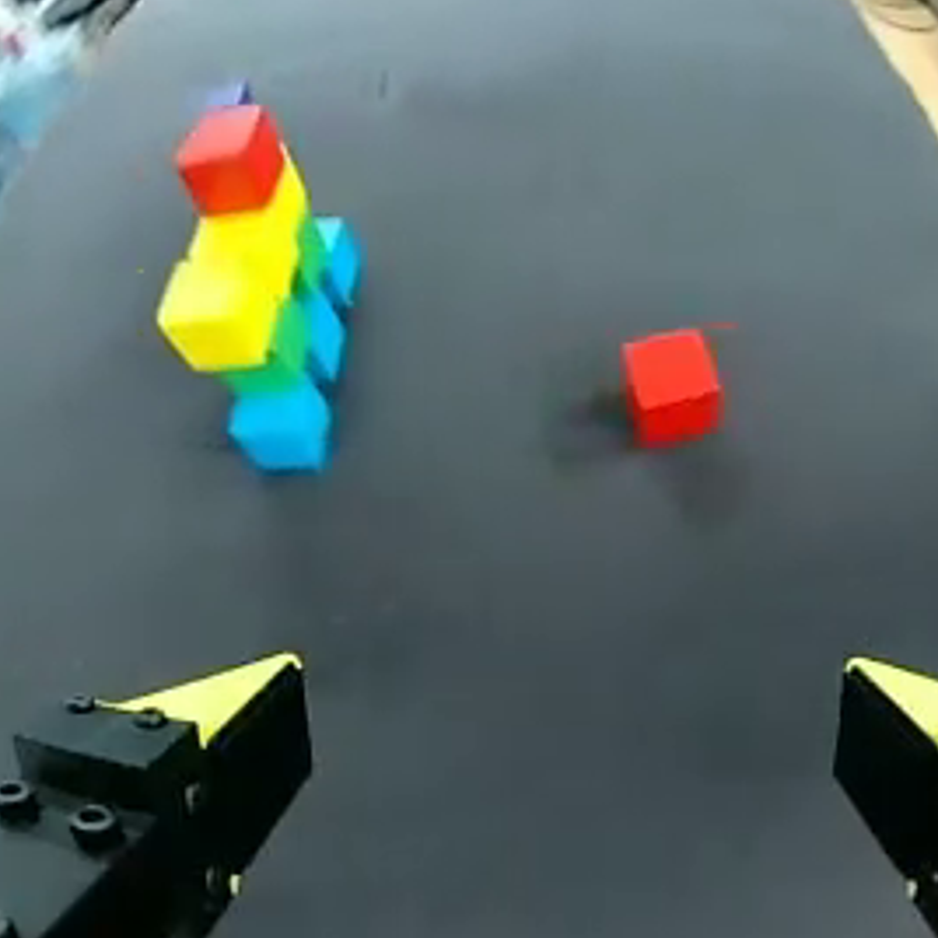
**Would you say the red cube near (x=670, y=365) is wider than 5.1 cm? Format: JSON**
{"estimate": false}

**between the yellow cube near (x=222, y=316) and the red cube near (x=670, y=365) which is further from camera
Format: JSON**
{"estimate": "red cube"}

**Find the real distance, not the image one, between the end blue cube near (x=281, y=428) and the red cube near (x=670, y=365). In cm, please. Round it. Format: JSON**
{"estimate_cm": 15}

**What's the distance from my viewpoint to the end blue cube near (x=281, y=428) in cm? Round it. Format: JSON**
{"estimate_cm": 28}

